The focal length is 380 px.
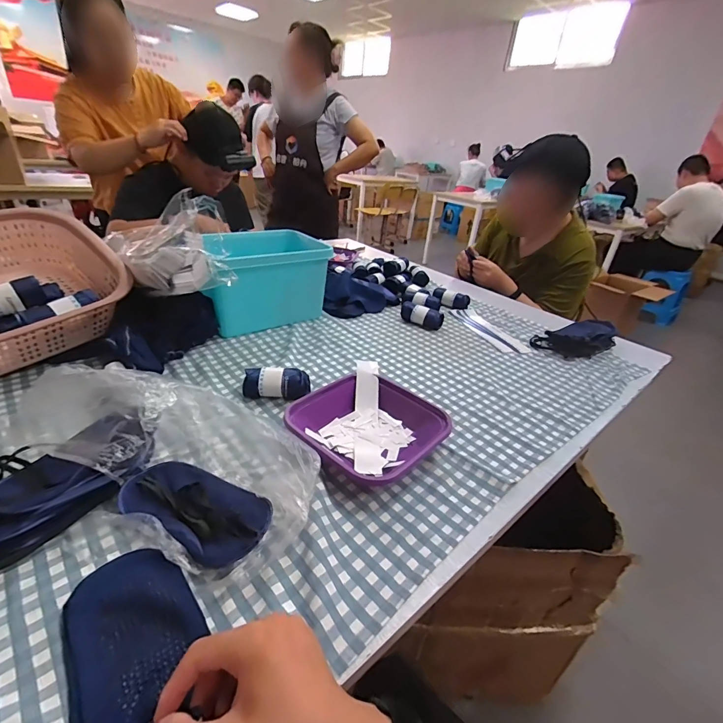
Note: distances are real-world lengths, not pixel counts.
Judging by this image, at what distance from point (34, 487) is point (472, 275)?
1205mm

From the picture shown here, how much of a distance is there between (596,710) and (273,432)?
1.263 m

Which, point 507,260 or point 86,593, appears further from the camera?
point 507,260

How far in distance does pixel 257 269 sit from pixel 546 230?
3.511ft

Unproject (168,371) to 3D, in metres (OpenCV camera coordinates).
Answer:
(-0.317, 0.016, 0.623)

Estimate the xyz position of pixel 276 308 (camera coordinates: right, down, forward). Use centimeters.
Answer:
(-18.2, -11.2, 80.7)

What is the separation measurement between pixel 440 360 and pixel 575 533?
1.470ft

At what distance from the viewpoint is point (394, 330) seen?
862mm

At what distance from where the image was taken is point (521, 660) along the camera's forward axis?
886 millimetres

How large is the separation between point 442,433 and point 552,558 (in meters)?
0.412

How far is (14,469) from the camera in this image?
398 mm

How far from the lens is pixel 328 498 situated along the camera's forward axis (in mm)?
430

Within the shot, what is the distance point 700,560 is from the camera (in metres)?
1.430

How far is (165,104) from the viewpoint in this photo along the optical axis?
1.364 meters

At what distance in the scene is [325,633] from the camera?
308 mm

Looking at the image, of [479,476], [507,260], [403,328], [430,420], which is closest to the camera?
[479,476]

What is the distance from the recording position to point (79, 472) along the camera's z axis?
1.270ft

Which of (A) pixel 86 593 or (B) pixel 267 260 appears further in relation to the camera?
(B) pixel 267 260

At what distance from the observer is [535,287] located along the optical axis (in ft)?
4.403

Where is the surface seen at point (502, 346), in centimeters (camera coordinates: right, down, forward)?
(31.3, -3.3, 83.9)

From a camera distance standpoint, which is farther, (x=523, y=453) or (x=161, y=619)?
(x=523, y=453)

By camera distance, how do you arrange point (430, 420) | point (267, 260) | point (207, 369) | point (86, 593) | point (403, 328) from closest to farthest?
point (86, 593)
point (430, 420)
point (207, 369)
point (267, 260)
point (403, 328)

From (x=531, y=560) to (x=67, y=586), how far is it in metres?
0.708
